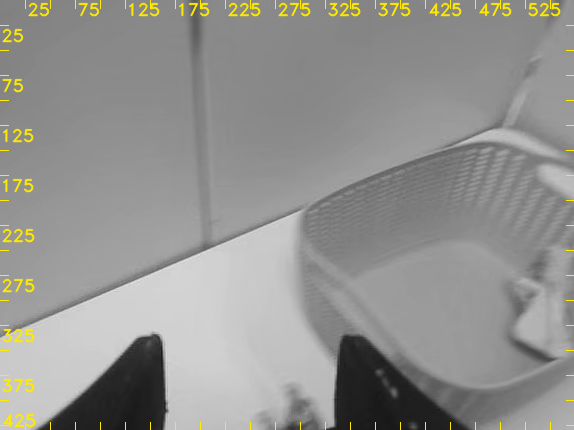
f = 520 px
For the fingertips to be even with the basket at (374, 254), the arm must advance 0.284m.
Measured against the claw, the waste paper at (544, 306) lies right.
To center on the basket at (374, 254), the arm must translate right.
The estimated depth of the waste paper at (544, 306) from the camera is 0.368m.
